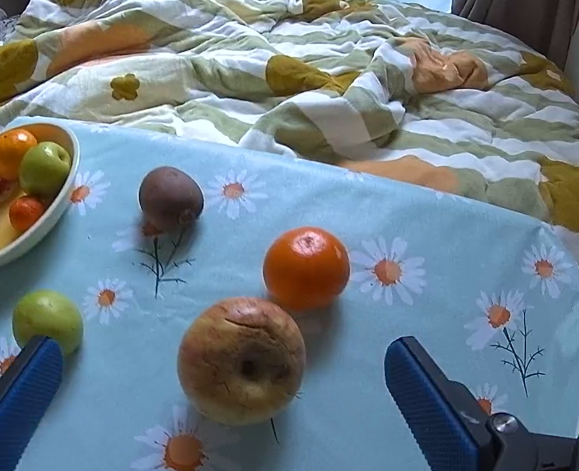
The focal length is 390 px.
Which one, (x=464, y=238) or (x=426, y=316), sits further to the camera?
(x=464, y=238)

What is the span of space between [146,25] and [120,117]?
284mm

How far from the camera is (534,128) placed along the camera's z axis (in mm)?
659

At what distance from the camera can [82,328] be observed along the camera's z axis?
23.8 centimetres

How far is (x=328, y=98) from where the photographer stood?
565 mm

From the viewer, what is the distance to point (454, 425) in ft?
0.249

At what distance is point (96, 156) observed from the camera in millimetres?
359

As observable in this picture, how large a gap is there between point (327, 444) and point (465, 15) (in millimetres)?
1402

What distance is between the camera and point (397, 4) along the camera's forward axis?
3.275ft

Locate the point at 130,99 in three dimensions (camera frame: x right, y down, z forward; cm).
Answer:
(-31.5, -28.0, 70.0)

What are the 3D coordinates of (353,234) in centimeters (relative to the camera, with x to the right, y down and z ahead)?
(5.1, -0.1, 30.4)

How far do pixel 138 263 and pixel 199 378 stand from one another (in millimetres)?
141

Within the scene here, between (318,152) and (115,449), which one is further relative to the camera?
(318,152)

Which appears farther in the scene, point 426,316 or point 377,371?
point 426,316

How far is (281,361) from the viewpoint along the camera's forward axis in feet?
0.621

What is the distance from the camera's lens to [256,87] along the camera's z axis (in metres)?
0.706

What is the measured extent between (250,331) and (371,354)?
0.336 feet

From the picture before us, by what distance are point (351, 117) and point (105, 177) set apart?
384 mm

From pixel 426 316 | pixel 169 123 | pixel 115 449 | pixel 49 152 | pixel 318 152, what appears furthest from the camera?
pixel 169 123

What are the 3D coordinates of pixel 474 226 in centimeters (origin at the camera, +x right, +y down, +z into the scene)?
(16.4, -0.8, 31.1)

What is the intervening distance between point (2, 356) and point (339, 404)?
257 millimetres

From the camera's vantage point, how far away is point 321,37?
2.896 ft

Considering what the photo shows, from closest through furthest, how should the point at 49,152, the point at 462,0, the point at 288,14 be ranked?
the point at 49,152 < the point at 288,14 < the point at 462,0
